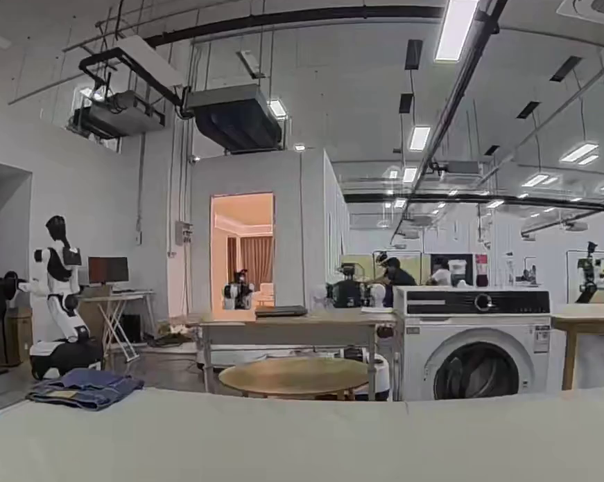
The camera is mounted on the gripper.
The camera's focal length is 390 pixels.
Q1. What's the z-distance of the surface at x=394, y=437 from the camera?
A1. 0.69 m

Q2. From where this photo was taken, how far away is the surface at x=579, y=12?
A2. 2.62 m

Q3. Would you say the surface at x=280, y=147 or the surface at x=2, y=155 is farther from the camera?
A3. the surface at x=280, y=147

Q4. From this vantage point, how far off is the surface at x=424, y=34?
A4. 6.25 m

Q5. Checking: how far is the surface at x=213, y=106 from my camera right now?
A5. 5.33 m

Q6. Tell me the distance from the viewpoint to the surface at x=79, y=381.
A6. 0.93 m

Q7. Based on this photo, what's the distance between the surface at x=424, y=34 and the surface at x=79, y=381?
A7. 7.22 m

